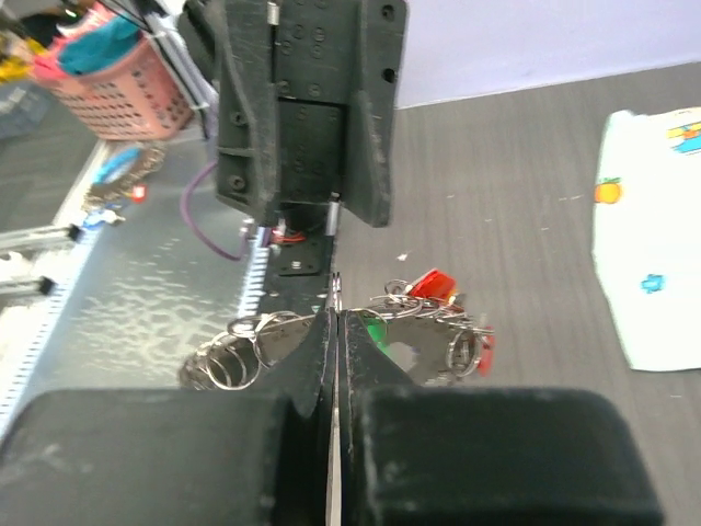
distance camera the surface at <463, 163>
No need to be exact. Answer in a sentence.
The surface at <463, 163> appears at a camera distance of 0.66 metres.
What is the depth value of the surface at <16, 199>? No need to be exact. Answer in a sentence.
From the lens, the surface at <16, 199> is about 2.45 metres away.
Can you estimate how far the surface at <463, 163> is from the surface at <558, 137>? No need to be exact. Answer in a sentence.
The straight-line distance between the surface at <558, 137> and the surface at <463, 163> is 0.14 metres.
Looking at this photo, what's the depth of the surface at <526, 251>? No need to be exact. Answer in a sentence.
The estimated depth of the surface at <526, 251> from the camera is 0.55 metres.
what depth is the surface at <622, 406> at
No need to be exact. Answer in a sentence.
In this image, the depth of the surface at <622, 406> is roughly 0.43 metres.
